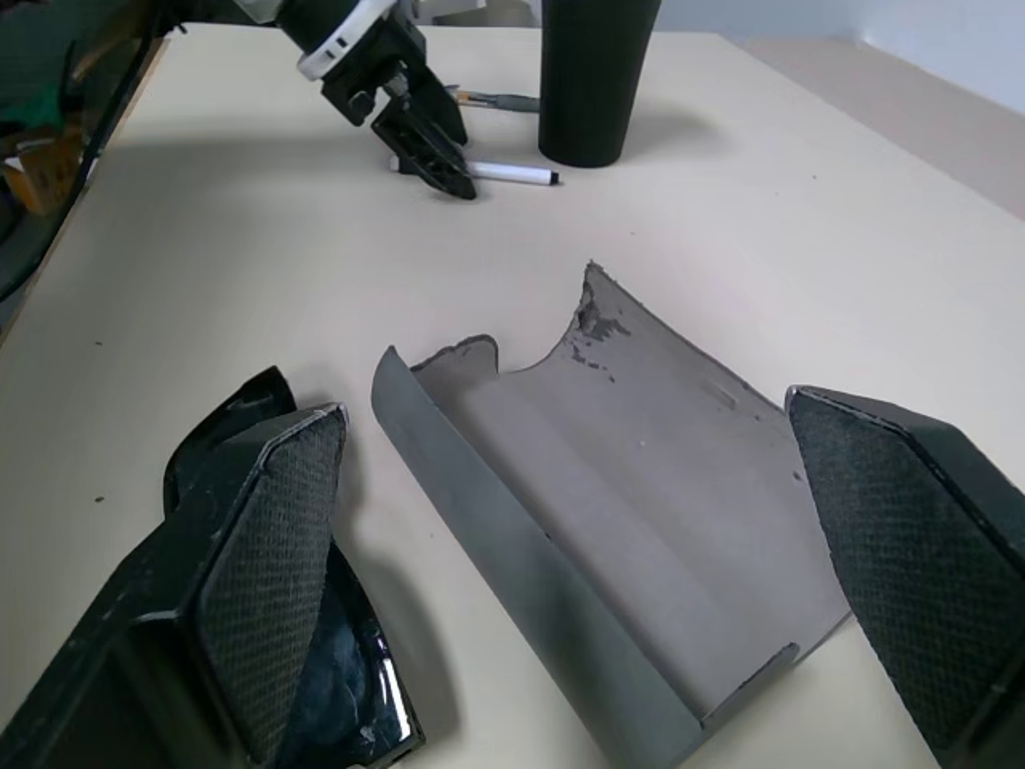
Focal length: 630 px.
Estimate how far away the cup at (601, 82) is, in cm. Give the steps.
Actual size ≈ 6.4 cm
Edge pixels: (540, 81), (637, 84)
Size in pixels = √((637 − 540)² + (84 − 81)²) = 97 px
Distance = focal length × actual size / size in pixels = 630 × 6.4 / 97 = 41.6 cm
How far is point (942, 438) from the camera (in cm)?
7.2
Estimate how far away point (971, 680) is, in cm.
6.3
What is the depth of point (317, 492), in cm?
8.8
